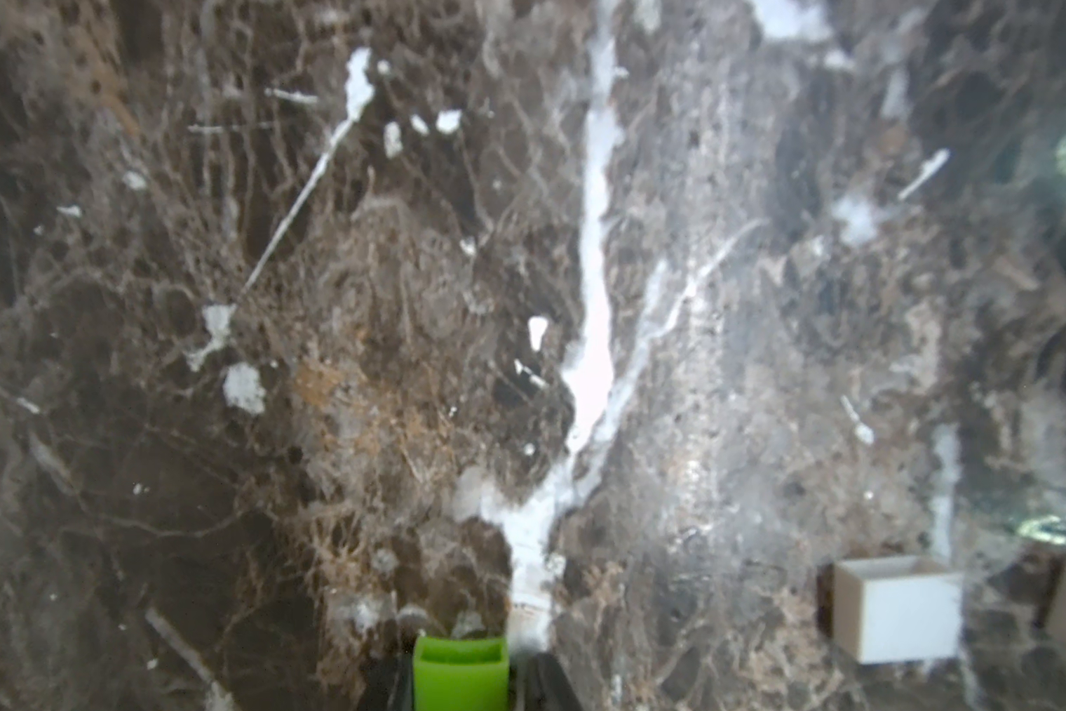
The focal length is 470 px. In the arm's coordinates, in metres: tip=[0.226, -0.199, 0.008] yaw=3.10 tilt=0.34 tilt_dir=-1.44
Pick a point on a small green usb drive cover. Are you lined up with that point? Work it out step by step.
Small green usb drive cover: at (460, 695)
Going straight down, the gripper lands at: (466, 679)
Error right in the image ~ -0.001 m
Error up in the image ~ 0.001 m
Image right, in the arm's axes = (cos(yaw), sin(yaw)) = (cos(3.10), sin(3.10)) = (-0.999, 0.042)
Image up, in the arm's axes = (-sin(yaw), cos(yaw)) = (-0.042, -0.999)
Move = error right * image right + error up * image up = -0.001 * (-0.999, 0.042) + 0.001 * (-0.042, -0.999) = (0.001, -0.001) m
New position = tip + move = (0.226, -0.199) + (0.001, -0.001) = (0.227, -0.200) m
Distance to move = sqrt(0.001**2 + (-0.001)**2) = 0.001 m
Lined up (within 0.02 m)? 0.001 < 0.02, so yes
